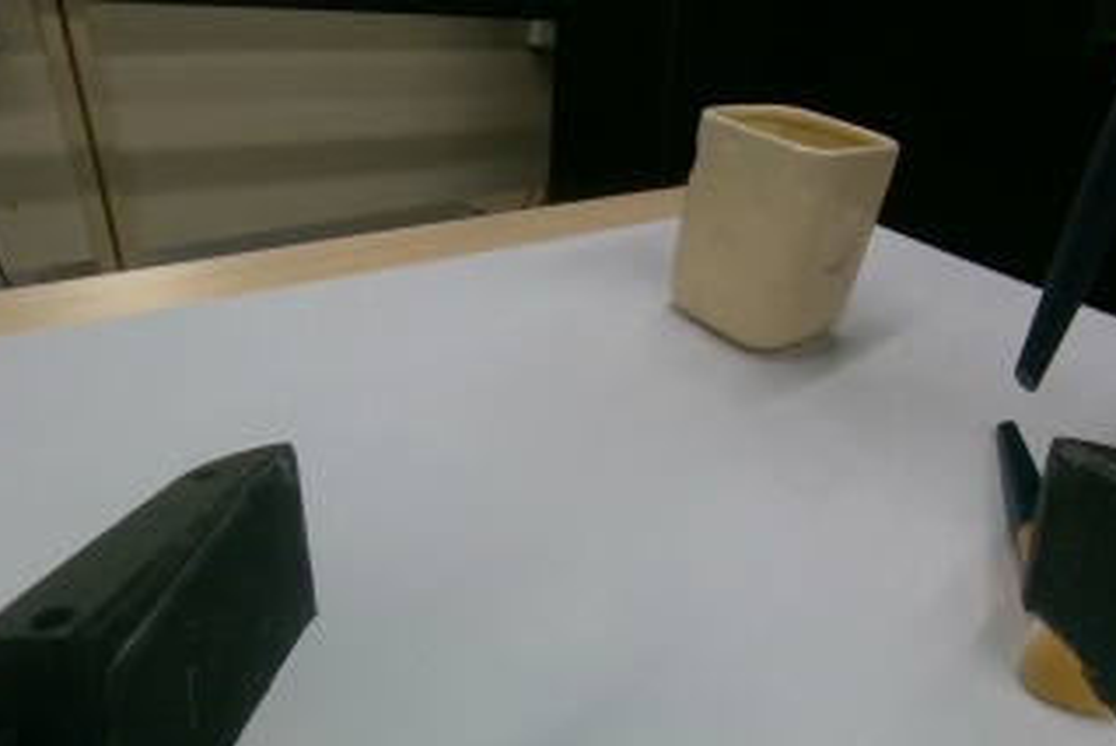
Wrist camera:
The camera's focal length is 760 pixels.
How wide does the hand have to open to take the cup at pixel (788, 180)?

3.8 inches

